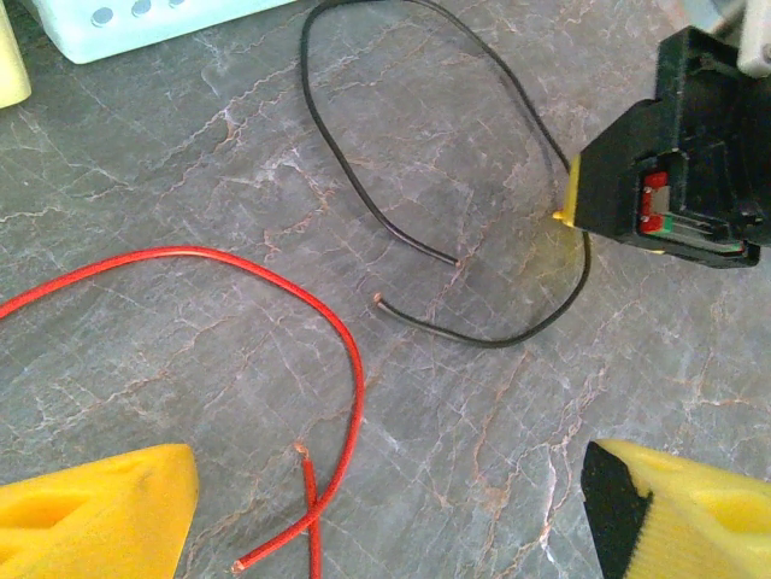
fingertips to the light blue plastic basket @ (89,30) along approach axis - 4.8 in
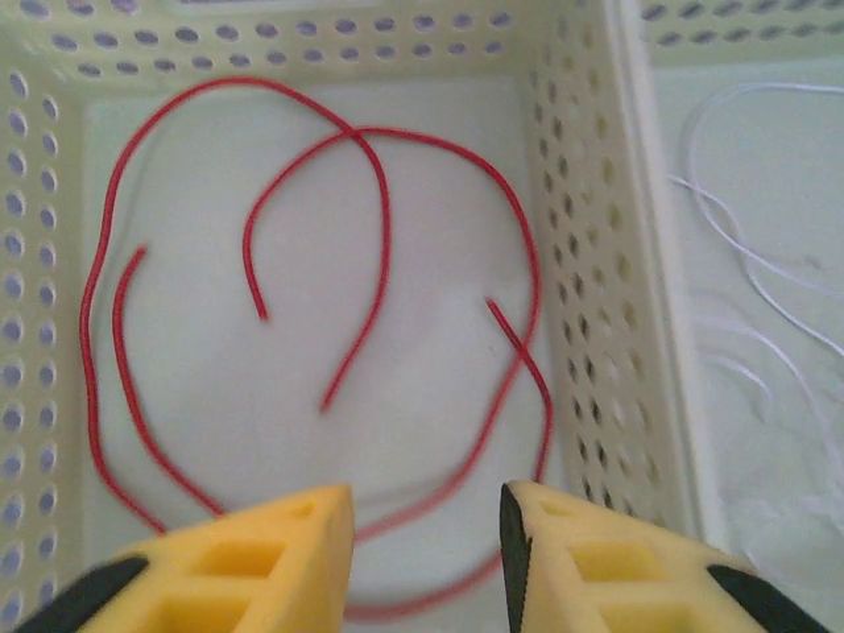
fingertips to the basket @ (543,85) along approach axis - 6.0 in
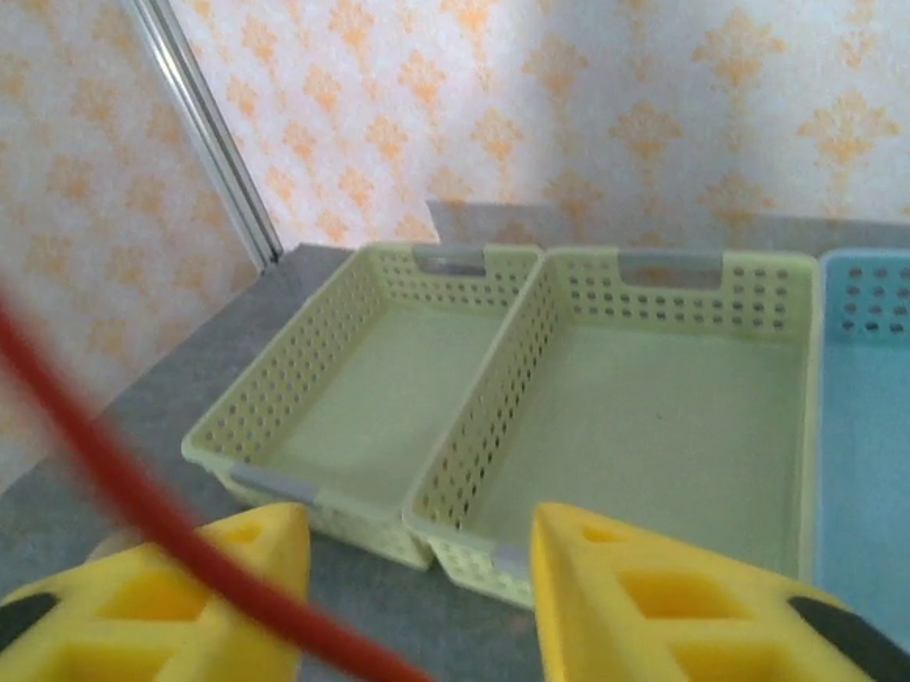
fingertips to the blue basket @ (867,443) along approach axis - 9.9 in
